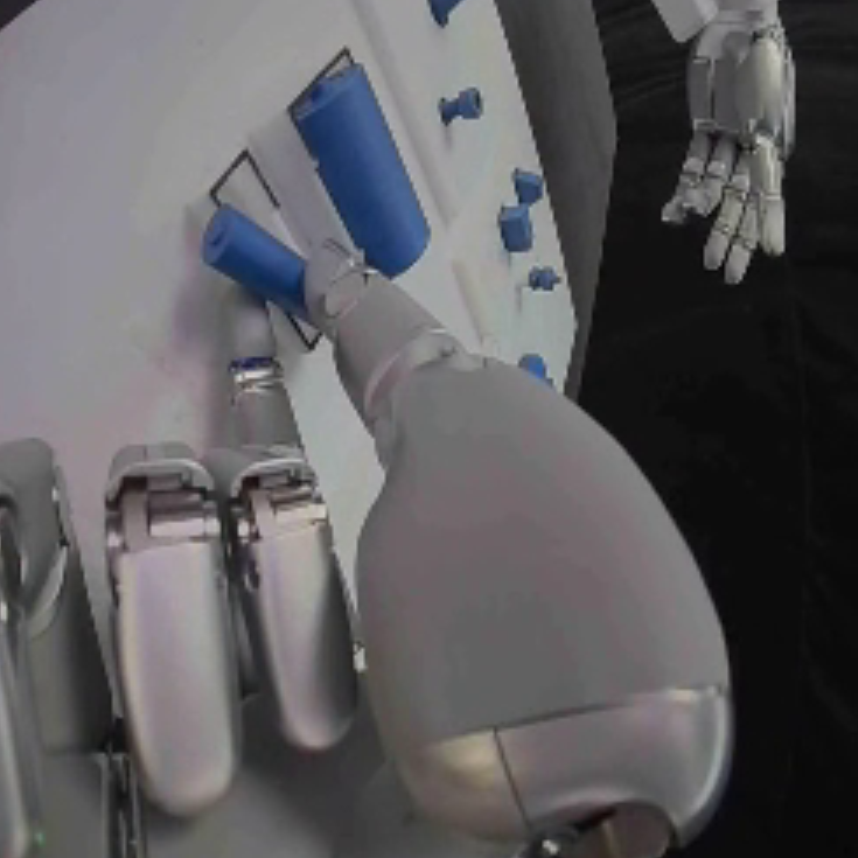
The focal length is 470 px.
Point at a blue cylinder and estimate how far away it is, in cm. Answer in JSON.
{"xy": [344, 127], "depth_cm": 14.1}
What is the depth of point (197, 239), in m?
0.133
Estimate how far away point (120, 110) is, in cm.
11.1
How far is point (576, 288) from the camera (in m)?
0.460
